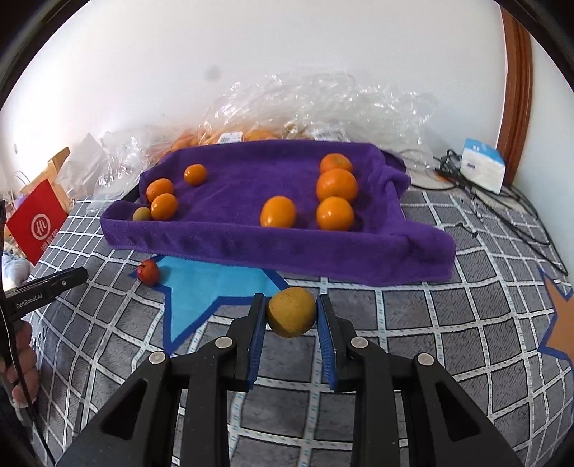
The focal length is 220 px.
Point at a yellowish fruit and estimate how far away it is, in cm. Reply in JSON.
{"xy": [291, 311], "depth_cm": 10.5}
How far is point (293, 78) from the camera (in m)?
0.349
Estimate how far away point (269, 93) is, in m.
0.357
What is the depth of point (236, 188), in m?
0.270
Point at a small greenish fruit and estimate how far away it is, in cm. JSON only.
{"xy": [141, 214], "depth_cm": 21.9}
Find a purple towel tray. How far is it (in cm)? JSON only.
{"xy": [251, 248], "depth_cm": 16.8}
